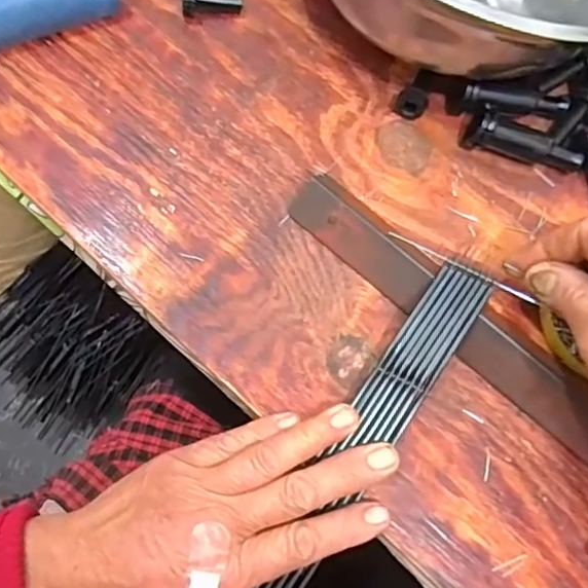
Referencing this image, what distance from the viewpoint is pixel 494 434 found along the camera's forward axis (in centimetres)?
33.4

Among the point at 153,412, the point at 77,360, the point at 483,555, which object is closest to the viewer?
the point at 483,555

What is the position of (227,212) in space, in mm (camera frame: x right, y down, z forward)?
(-40, -48, 352)

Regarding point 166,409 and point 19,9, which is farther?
point 166,409

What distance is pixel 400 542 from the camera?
1.030ft

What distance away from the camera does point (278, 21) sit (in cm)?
39.1

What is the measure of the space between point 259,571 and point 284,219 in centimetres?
19.2

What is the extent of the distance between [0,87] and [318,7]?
209 mm

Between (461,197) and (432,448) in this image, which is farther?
(461,197)

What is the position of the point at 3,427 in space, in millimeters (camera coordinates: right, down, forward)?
(-514, 235, 986)

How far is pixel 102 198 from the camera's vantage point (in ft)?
1.133

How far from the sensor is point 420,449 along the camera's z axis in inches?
12.83

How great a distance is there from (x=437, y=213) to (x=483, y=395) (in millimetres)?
109

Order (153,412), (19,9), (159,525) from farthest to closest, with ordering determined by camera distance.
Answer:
(153,412), (19,9), (159,525)

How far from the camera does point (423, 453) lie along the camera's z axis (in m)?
0.325

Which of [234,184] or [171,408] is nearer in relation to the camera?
[234,184]

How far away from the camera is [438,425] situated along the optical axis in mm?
333

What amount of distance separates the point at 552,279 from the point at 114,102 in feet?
0.887

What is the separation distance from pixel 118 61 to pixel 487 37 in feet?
0.705

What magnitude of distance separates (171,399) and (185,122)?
0.789 feet

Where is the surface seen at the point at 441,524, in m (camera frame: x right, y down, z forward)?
(0.077, 0.122, 0.318)

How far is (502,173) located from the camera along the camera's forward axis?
1.247 feet

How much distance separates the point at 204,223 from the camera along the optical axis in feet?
1.141
